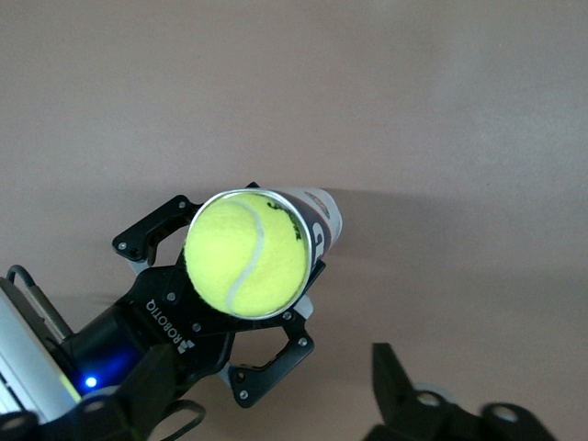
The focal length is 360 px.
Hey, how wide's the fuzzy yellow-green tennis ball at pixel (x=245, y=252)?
Approx. 6.3 cm
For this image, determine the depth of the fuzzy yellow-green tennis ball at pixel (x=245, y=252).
Approx. 17.7 cm
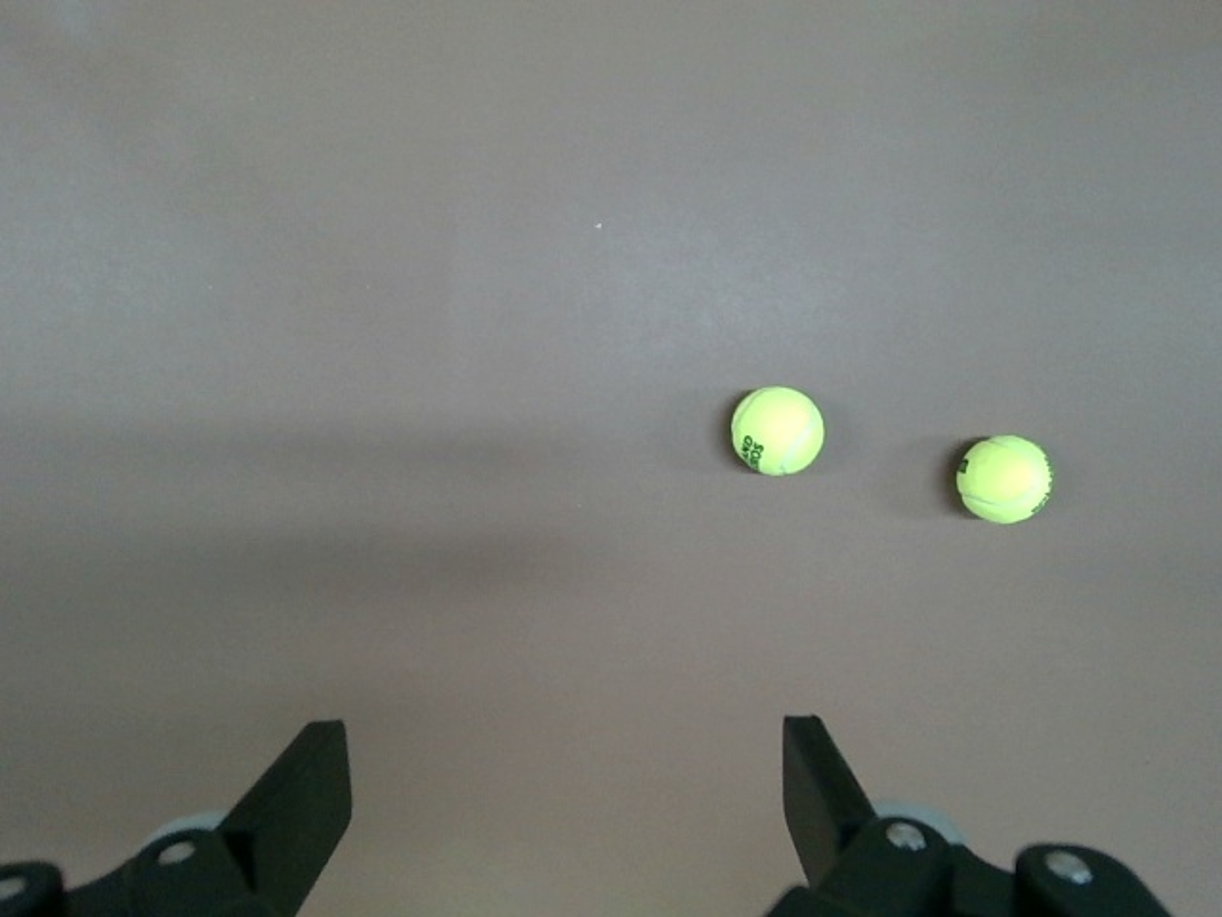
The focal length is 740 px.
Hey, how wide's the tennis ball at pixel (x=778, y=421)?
Approx. 6.8 cm
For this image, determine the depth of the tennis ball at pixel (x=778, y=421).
Approx. 55.0 cm
